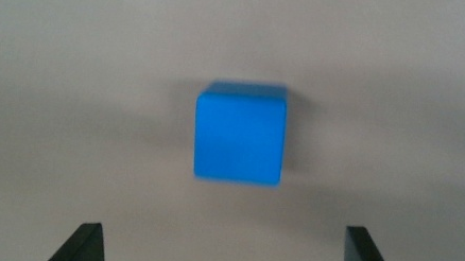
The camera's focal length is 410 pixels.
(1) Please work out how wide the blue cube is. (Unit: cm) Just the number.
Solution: 5.1
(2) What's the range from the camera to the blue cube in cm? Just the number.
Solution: 22.5
